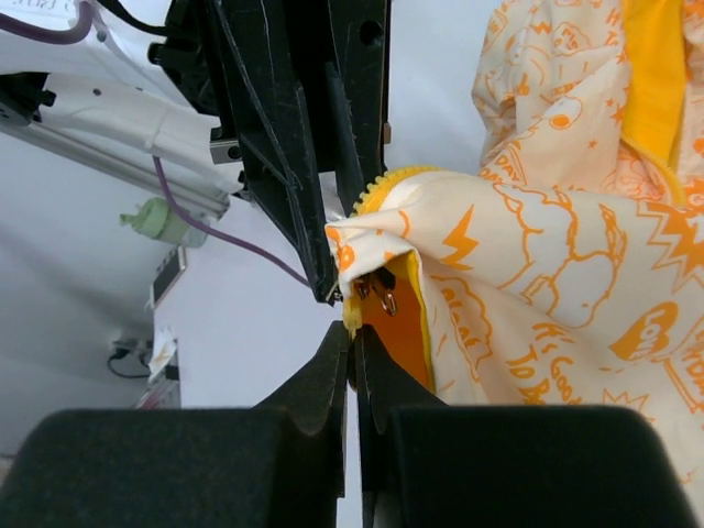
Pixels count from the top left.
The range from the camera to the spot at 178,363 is 836 millimetres.
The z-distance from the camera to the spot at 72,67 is 317 millimetres.
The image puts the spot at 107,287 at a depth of 1088 millimetres.
